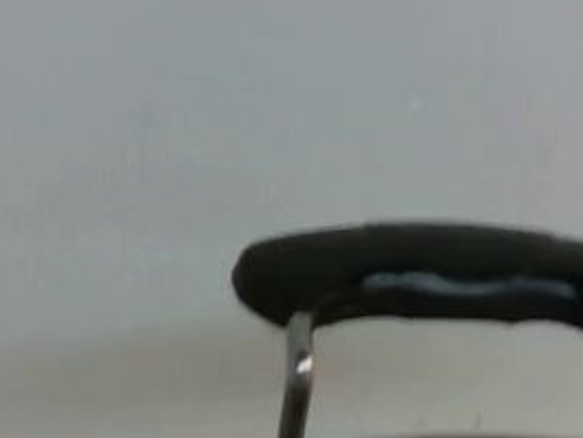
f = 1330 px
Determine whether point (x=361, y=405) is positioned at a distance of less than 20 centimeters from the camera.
No

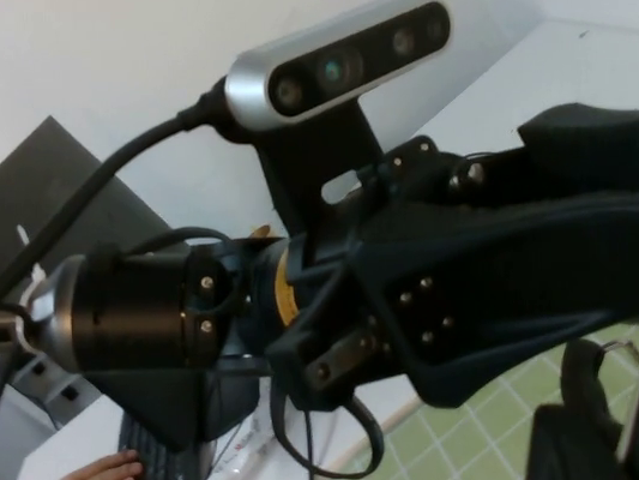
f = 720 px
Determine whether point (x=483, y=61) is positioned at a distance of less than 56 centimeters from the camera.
No

